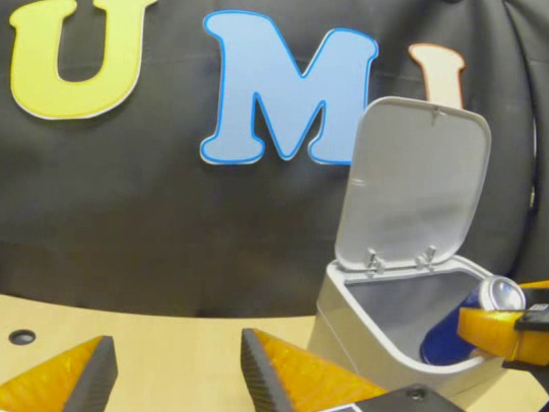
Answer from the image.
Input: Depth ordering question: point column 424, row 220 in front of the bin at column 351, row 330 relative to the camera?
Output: No.
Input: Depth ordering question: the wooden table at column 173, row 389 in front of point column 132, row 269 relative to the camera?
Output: Yes.
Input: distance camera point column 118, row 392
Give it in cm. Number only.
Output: 40.4
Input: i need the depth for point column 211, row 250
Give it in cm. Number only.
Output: 66.2
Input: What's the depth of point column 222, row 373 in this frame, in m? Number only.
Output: 0.508
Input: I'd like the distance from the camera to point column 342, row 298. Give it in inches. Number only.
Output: 11.8
